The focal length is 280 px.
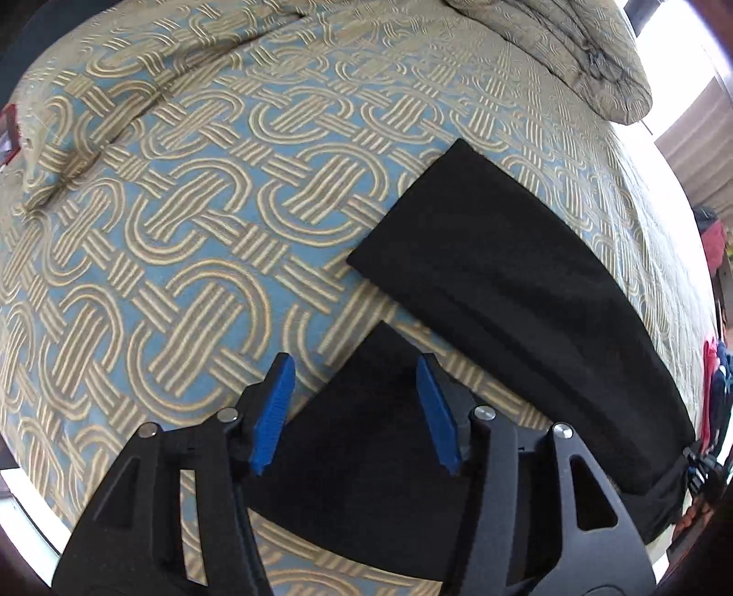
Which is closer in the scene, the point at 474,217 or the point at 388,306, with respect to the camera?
the point at 388,306

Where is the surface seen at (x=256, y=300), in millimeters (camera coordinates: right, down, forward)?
(-48, 5, 130)

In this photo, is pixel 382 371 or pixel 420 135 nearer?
pixel 382 371

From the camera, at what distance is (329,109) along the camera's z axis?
0.184m

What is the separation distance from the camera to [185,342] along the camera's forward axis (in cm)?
11.6

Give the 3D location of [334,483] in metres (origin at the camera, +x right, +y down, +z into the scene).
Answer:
(-0.010, 0.088, 0.107)

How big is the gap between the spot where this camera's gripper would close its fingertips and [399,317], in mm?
32

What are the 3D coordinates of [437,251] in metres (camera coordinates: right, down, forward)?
(0.047, -0.022, 0.154)

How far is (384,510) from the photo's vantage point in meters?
0.104

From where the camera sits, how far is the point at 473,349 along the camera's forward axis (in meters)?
0.139

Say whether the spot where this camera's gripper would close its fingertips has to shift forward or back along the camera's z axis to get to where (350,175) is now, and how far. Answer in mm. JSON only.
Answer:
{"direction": "forward", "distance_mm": 35}

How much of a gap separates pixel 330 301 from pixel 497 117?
26.8cm

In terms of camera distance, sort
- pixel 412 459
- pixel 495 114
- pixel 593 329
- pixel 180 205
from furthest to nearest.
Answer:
1. pixel 495 114
2. pixel 593 329
3. pixel 180 205
4. pixel 412 459

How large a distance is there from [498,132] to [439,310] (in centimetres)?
20.7

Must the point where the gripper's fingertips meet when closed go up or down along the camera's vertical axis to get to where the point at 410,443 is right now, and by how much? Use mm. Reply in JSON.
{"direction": "down", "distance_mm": 38}

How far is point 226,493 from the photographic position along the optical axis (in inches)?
1.85

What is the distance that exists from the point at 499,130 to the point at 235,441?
311 millimetres

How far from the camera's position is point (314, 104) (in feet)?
0.601

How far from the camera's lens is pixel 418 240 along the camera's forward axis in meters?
0.154

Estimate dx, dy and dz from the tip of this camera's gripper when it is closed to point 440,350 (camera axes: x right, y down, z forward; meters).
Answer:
(0.044, -0.004, 0.008)

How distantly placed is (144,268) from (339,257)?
0.109m

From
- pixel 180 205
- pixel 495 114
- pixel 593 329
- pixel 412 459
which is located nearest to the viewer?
pixel 412 459

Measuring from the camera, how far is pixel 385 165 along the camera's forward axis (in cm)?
17.4

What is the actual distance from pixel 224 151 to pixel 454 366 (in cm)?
19.1

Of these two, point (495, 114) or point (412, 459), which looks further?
point (495, 114)

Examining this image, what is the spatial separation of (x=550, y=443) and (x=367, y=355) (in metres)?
0.088

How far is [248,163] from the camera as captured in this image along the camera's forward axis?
155 millimetres
